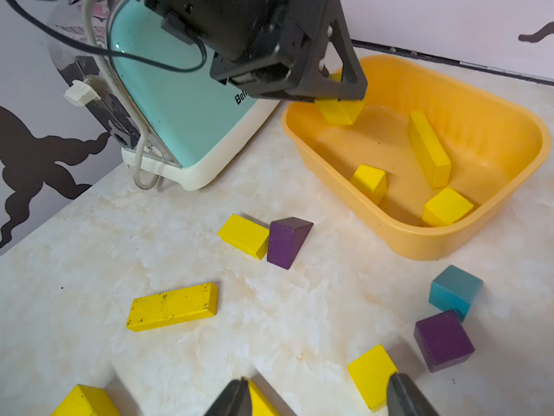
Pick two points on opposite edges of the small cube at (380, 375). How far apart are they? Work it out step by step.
True size ≈ 3.0 cm
Opposite edges: (358, 389), (395, 366)
Size in pixels = √((395 − 358)² + (389 − 366)²) = 44 px
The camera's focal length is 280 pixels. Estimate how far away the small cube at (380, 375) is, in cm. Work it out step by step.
Depth = focal length × true size / size in pixels = 280 × 3.0 / 44 = 19.1 cm
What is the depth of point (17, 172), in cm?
43.4
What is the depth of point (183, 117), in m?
0.33
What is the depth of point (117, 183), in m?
0.44
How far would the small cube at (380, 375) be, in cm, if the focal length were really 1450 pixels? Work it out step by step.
Depth = focal length × true size / size in pixels = 1450 × 3.0 / 44 = 98.9 cm
